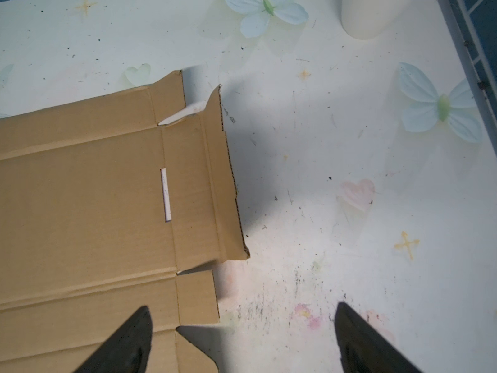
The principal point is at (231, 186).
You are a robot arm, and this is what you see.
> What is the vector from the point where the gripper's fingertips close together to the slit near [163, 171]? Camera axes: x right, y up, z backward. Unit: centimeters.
(-8.9, 7.4, -15.3)
